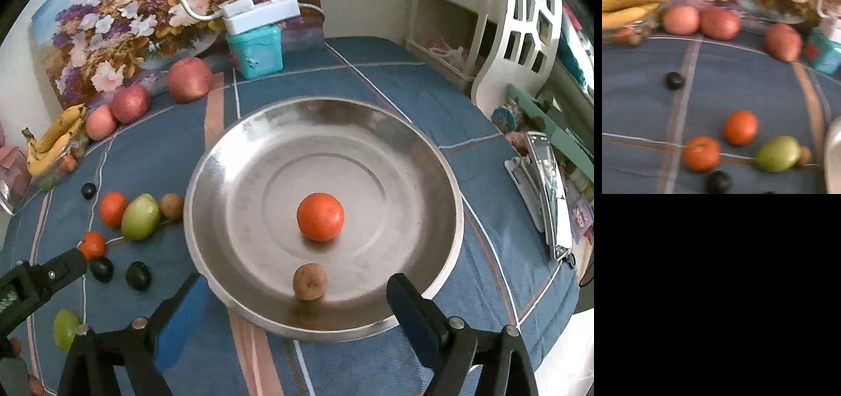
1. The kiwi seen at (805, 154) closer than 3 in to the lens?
No.
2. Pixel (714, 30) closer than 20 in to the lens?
Yes.
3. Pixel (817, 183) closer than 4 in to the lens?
No.
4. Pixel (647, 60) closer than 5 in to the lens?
No.
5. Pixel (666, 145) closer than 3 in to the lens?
No.
